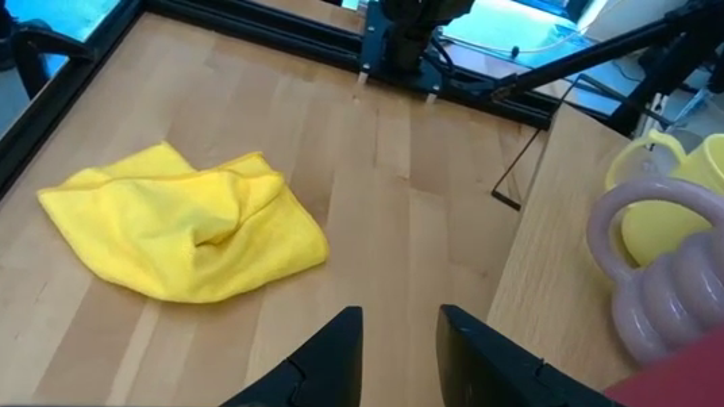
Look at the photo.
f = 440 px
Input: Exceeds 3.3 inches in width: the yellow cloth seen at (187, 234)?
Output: Yes.
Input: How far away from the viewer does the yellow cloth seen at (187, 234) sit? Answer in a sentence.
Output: The camera sees the yellow cloth seen at (187, 234) at a depth of 13.7 inches.
